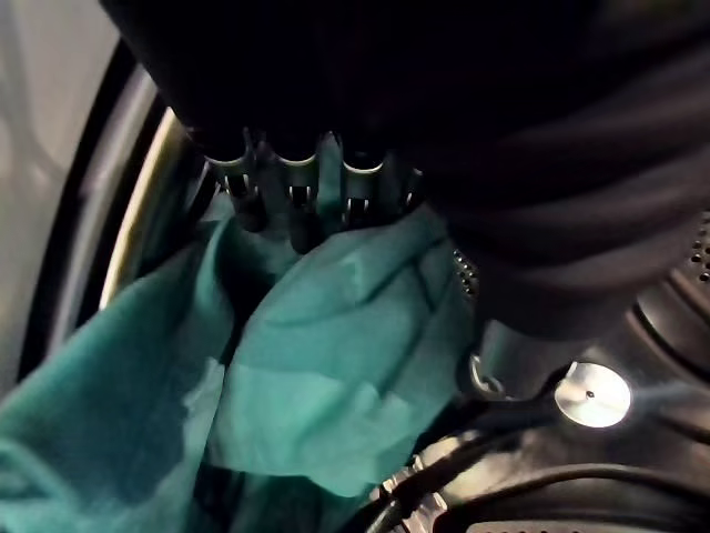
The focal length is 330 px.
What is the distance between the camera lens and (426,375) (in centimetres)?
12.9

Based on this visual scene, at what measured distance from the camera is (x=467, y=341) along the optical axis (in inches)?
5.15

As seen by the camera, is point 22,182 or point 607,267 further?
point 22,182

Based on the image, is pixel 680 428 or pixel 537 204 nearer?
pixel 537 204

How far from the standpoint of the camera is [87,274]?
0.121 m

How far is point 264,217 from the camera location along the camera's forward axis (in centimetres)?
13.0

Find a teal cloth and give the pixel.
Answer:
(333, 368)

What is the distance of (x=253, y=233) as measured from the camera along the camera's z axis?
0.138 meters

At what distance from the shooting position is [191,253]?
136 mm

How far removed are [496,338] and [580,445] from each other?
6.7 cm

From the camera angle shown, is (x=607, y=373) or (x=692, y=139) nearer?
(x=692, y=139)

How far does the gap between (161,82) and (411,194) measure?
82mm

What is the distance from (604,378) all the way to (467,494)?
0.204 feet

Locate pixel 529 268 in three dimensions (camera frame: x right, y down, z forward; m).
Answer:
(0.035, -0.002, 0.072)

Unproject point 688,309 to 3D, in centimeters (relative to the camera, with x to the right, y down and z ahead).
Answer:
(8.6, 0.9, 8.9)

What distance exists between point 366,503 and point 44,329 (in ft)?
0.450

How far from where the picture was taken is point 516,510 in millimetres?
119

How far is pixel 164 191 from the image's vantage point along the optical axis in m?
0.121
